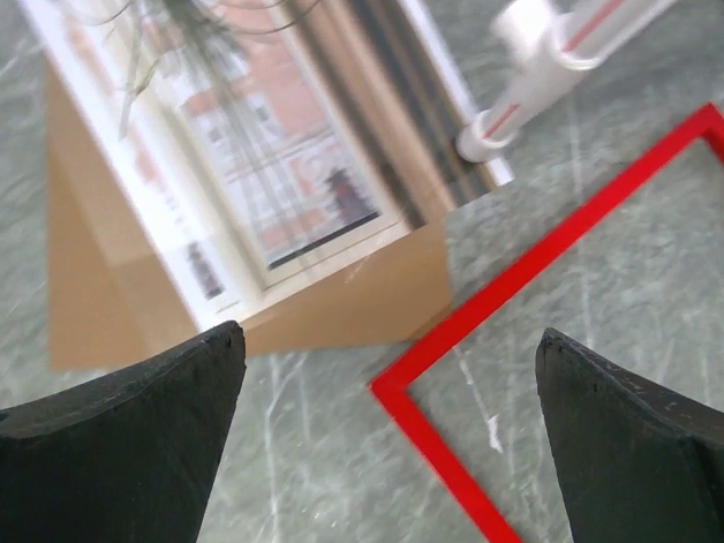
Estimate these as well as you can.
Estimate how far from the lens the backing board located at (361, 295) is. 412 mm
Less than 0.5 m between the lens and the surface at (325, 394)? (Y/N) Y
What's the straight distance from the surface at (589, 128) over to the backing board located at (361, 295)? 279 mm
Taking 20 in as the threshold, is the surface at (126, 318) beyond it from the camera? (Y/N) N
